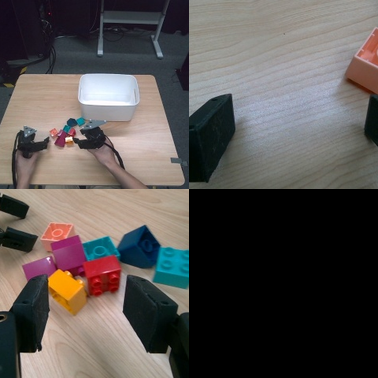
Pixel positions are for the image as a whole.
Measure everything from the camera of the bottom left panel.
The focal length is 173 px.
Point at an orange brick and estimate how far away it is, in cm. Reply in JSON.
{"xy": [67, 290], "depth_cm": 14.8}
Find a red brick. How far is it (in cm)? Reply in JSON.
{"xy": [102, 280], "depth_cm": 15.8}
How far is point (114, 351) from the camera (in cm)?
14.3
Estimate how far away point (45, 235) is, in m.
0.21
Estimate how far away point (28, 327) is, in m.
0.07
